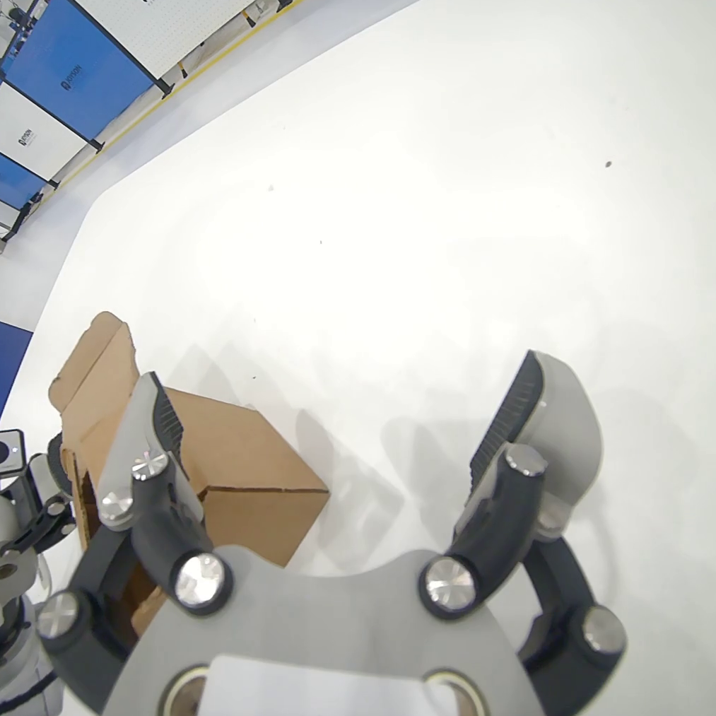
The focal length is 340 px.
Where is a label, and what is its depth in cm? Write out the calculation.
Pixel: (311, 710)
Edge pixels: (200, 698), (459, 698)
Span in the image = 459 − 200 = 259 px
Actual span ≈ 3.5 cm
Depth = focal length × actual span ÷ span in the image = 340 × 3.5 ÷ 259 = 4.6 cm
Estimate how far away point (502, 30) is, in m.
0.23
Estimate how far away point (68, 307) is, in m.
0.51
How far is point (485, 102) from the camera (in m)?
0.22
